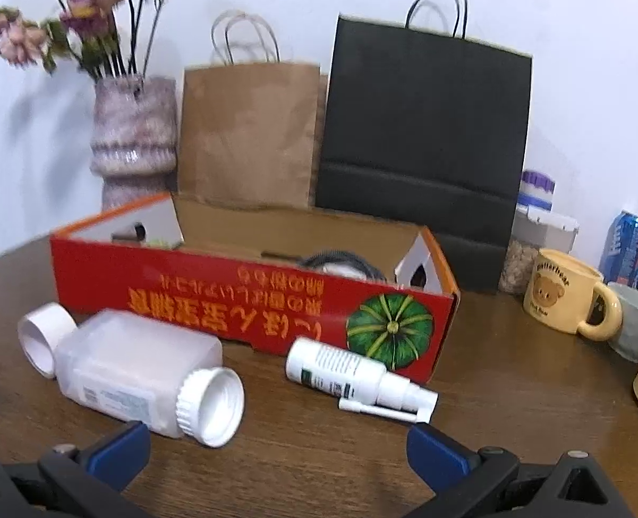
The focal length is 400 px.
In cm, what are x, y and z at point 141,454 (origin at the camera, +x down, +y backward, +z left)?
(6.0, -10.3, 5.5)

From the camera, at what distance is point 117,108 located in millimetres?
471

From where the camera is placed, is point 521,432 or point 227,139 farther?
point 227,139

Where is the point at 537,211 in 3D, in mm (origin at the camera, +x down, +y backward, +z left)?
(-74, -462, -286)

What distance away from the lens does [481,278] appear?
19.33 inches

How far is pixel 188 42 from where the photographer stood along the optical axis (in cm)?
55.6

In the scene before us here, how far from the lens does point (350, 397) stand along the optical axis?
0.232 metres

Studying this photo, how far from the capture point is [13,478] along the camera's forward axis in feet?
0.192

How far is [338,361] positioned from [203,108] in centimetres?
45.4

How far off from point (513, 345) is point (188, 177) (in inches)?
19.27

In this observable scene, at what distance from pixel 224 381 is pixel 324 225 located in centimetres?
30.4

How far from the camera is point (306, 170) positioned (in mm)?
532

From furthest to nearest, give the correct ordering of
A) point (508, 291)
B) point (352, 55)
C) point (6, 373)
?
point (508, 291) > point (352, 55) > point (6, 373)

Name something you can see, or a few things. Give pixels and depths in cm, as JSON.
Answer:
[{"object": "white bottle", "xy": [141, 363], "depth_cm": 19.0}]

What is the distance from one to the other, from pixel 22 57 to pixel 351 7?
0.472 m

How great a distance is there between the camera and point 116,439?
0.092m

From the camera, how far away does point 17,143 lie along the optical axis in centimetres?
63.0

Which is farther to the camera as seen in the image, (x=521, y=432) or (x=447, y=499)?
(x=521, y=432)
